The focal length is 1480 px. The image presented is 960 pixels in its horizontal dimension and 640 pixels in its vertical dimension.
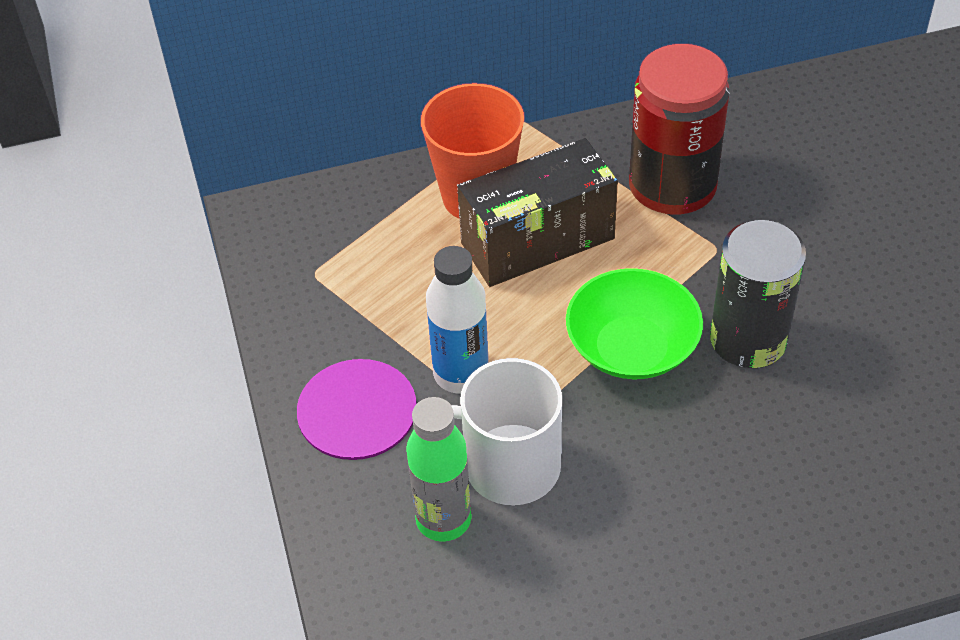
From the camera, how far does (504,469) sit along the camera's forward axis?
1.140 meters

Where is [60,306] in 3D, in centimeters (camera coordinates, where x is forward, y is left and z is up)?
(241.2, 68.4, 2.2)

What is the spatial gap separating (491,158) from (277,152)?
2.074ft

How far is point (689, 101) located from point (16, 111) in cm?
166.8

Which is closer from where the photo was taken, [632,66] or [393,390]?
[393,390]

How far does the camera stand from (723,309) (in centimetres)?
121.6

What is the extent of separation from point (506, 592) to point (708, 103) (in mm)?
451

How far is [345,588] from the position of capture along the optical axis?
1.139m

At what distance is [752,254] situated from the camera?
1.175 m

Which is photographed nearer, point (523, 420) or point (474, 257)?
point (523, 420)

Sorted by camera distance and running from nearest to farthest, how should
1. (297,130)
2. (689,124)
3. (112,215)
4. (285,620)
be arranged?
(689,124) → (297,130) → (285,620) → (112,215)

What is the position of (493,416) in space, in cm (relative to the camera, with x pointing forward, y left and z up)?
(120.8, -1.1, -7.9)

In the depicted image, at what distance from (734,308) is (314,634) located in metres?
0.422

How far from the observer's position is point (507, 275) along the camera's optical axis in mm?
1320

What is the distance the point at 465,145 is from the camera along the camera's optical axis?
138.5 centimetres

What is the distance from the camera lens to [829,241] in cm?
134.3

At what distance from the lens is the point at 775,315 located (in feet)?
3.931

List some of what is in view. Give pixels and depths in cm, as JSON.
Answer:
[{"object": "mug", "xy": [512, 413], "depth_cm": 121.1}, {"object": "coaster", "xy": [356, 409], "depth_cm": 123.9}]
